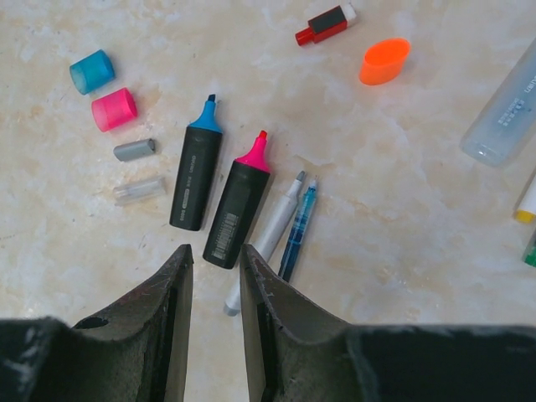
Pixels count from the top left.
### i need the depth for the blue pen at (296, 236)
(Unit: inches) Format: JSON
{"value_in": 9.6}

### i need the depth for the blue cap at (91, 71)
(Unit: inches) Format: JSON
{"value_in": 11.3}

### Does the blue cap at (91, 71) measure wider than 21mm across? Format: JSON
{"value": true}

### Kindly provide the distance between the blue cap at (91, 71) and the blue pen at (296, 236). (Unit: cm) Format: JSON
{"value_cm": 20.5}

